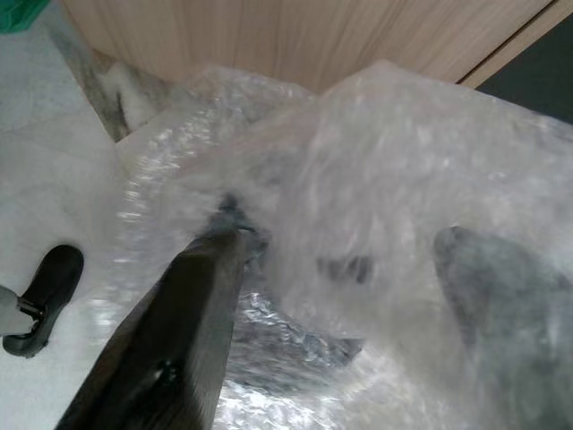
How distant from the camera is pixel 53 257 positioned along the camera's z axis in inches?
25.25

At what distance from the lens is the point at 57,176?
26.93 inches

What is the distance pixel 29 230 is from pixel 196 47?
45.7cm

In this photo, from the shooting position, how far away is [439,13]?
1.021 feet

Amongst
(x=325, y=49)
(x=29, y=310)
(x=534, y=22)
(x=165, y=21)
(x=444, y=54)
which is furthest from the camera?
(x=29, y=310)

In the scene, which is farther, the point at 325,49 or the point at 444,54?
the point at 325,49

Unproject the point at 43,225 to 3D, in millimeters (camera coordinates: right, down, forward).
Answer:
(-449, 19, 665)

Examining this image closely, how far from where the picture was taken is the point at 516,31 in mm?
299

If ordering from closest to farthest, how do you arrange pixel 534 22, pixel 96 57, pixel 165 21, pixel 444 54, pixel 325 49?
pixel 534 22, pixel 444 54, pixel 325 49, pixel 165 21, pixel 96 57

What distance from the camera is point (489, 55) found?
33.4 centimetres

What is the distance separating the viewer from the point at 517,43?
0.31 metres

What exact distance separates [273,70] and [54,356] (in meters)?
0.60

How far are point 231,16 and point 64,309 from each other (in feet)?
1.86

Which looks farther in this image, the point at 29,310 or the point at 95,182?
the point at 95,182

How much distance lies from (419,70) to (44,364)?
73.2 centimetres

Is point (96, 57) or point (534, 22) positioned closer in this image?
point (534, 22)

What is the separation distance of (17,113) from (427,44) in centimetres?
73.8

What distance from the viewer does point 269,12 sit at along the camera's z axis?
389 mm

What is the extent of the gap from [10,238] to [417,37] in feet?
2.39

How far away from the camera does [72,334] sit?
64.1cm

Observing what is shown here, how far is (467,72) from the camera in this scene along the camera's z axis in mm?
360

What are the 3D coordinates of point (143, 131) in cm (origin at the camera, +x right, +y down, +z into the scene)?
(-28.7, -16.5, 72.1)

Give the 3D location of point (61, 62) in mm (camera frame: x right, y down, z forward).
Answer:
(-452, -304, 720)
